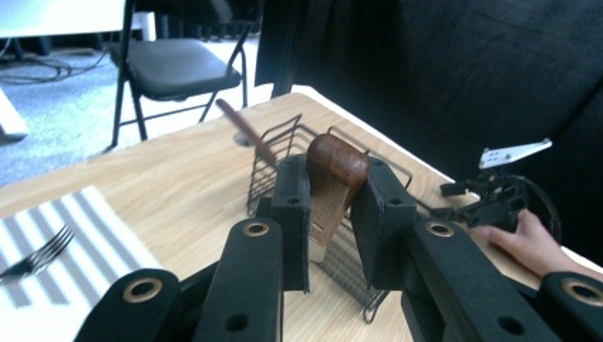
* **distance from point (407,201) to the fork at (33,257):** 40 cm
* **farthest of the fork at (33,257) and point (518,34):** point (518,34)
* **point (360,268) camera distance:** 40 cm
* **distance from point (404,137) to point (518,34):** 58 cm
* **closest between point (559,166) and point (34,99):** point (559,166)
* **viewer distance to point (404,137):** 148 cm
